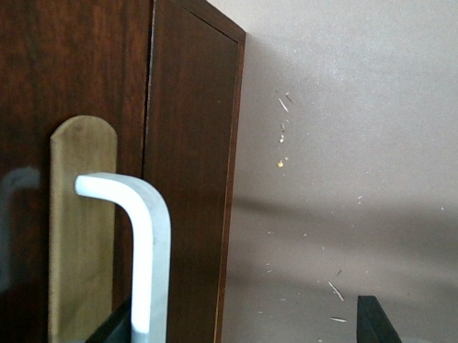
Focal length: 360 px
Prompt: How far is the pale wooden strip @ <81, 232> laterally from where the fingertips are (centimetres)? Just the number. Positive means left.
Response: +6.2

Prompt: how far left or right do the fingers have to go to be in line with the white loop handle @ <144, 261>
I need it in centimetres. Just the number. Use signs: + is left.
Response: +3.4

